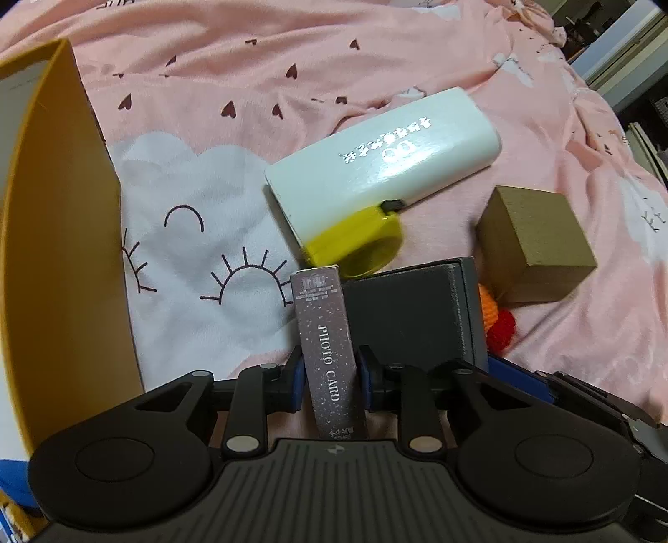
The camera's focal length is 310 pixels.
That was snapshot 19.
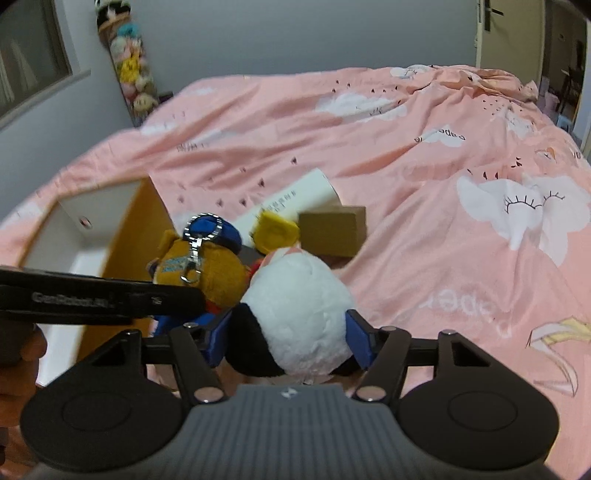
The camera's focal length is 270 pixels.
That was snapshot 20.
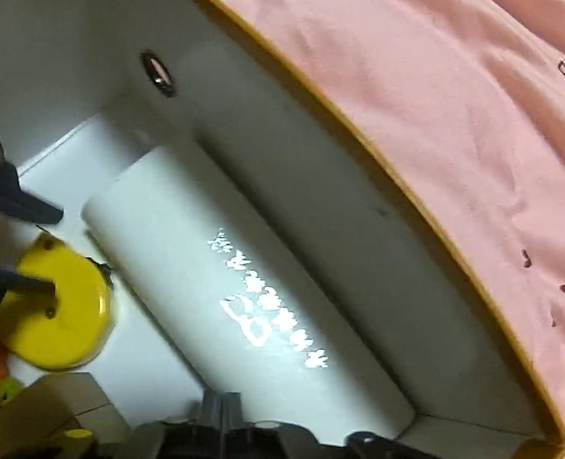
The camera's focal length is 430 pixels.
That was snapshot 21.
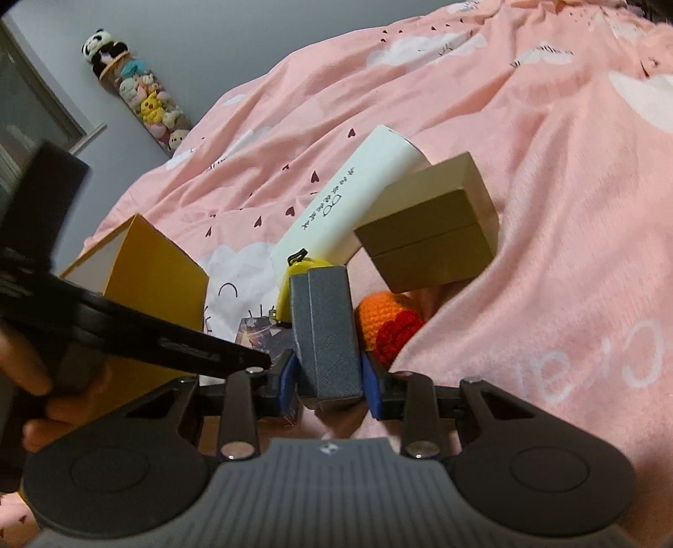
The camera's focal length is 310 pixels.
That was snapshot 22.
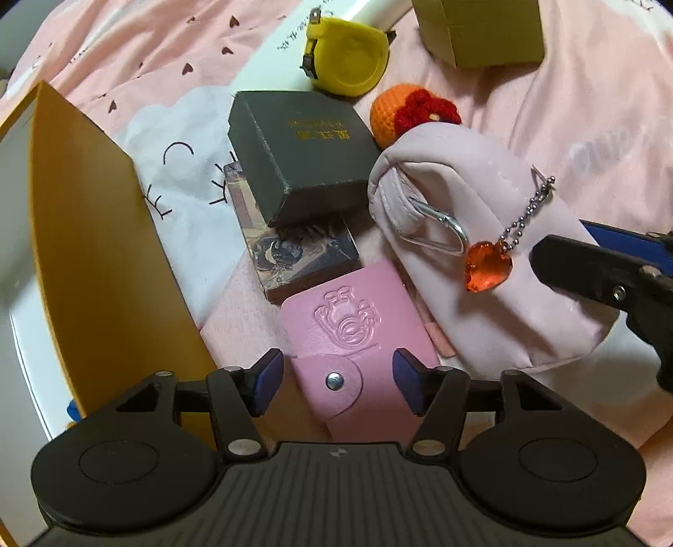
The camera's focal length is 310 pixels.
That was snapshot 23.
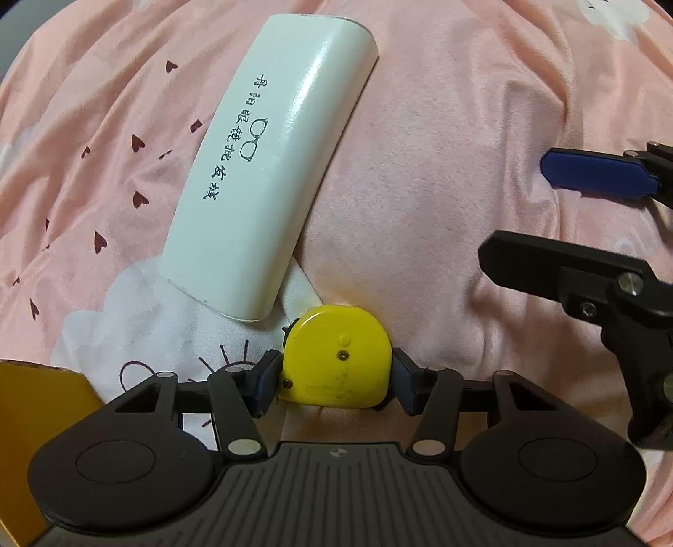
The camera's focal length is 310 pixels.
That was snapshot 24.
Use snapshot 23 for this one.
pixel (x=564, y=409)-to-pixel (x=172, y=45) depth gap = 12.6 centimetres
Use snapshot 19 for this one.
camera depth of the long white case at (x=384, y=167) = 18.4 centimetres
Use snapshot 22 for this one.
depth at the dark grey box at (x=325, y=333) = 13.6 centimetres
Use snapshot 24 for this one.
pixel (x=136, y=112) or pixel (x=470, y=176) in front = Pixel (x=470, y=176)
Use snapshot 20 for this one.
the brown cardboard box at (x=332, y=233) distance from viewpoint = 25.7 centimetres
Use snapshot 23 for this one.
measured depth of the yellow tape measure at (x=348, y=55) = 16.3 centimetres
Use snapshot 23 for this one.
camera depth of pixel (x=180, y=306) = 16.3 centimetres
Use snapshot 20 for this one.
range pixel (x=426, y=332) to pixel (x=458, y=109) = 71.5 centimetres
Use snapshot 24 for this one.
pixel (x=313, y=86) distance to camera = 12.8 centimetres
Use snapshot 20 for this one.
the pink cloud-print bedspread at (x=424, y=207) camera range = 26.6 centimetres
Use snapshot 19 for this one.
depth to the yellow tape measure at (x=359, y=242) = 17.1 centimetres
